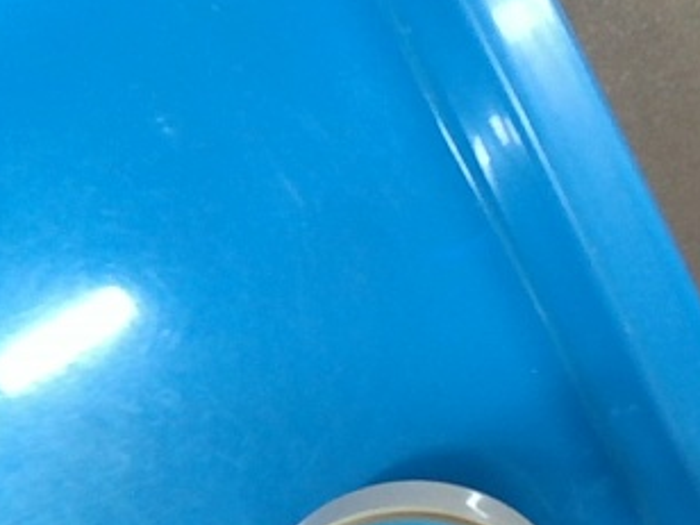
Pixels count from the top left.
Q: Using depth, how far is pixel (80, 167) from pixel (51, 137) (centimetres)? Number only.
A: 0.8
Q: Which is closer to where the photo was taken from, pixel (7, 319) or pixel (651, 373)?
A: pixel (651, 373)
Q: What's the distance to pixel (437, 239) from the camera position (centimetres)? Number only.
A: 16.7
